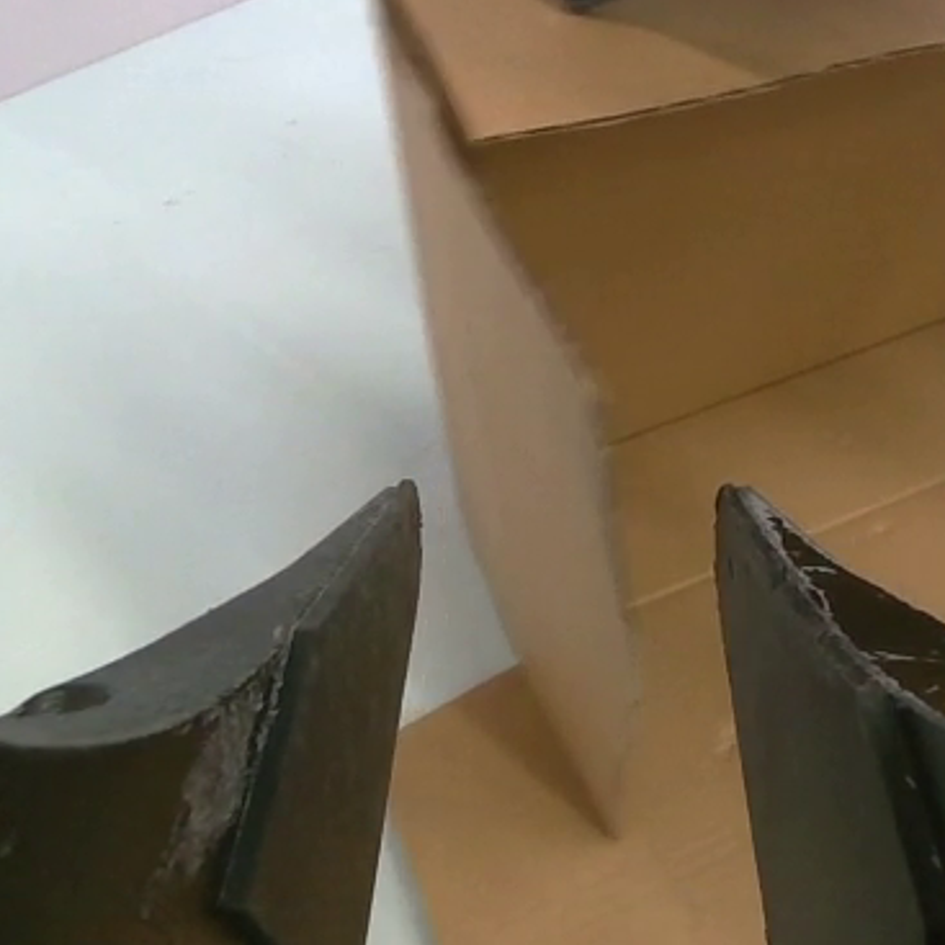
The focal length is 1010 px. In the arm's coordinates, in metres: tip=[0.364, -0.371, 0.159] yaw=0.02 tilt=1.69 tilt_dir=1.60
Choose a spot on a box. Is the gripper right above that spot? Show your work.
Box: at (758, 222)
Spot straight below the gripper: (541, 888)
Offset right in the picture ≈ 0.057 m
Offset up in the picture ≈ 0.146 m
Picture right, in the arm's axes = (cos(yaw), sin(yaw)) = (cos(0.02), sin(0.02)) = (1.000, 0.020)
Picture up, in the arm's axes = (-sin(yaw), cos(yaw)) = (-0.020, 1.000)
Move = offset right × picture right + offset up × picture up = 0.057 × (1.000, 0.020) + 0.146 × (-0.020, 1.000) = (0.054, 0.147) m
New position = tip + move = (0.364, -0.371) + (0.054, 0.147) = (0.418, -0.224) m
Length of the move = √(0.054² + 0.147²) = 0.157 m
Lined up (within 0.02 m)? 0.157 ≥ 0.02, so no
